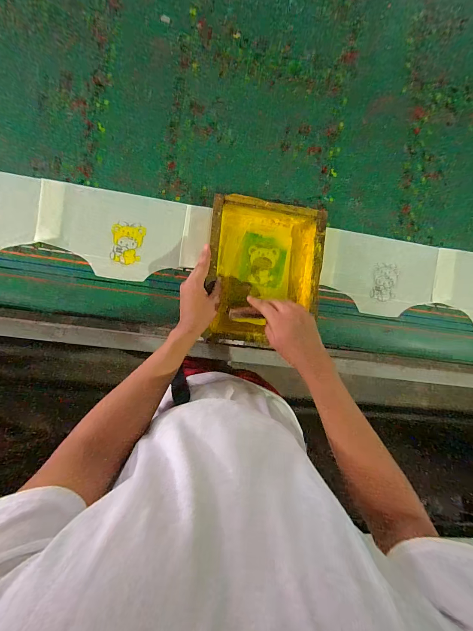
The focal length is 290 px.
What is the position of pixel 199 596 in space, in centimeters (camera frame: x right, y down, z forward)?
(-2.4, 18.1, 18.9)

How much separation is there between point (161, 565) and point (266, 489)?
5.09 inches

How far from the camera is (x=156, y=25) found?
2.081 ft

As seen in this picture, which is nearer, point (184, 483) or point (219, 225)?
point (184, 483)

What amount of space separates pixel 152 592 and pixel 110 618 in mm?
25

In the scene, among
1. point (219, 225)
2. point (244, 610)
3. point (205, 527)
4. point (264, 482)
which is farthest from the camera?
point (219, 225)

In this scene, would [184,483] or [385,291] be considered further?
[385,291]

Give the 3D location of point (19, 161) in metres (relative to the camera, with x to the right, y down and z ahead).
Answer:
(-0.472, -0.335, 0.635)

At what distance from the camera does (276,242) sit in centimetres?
65.3

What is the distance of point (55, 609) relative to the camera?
16.8cm

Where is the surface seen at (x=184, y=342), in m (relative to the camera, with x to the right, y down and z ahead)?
(-0.097, 0.051, 0.543)

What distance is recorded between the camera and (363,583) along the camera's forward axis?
21.6cm

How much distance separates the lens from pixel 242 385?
1.969ft

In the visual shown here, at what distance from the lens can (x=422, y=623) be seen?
20.5 centimetres

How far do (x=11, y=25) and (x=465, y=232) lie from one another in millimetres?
1155

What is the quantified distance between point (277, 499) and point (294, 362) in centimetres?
24.3

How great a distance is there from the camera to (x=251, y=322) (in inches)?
24.50

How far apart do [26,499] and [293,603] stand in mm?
253

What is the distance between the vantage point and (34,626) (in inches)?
6.31

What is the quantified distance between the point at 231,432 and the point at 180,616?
22.2 cm

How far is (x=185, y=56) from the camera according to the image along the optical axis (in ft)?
2.123

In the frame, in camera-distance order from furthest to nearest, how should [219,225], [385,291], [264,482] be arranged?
[385,291], [219,225], [264,482]

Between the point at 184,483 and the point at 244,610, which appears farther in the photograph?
the point at 184,483
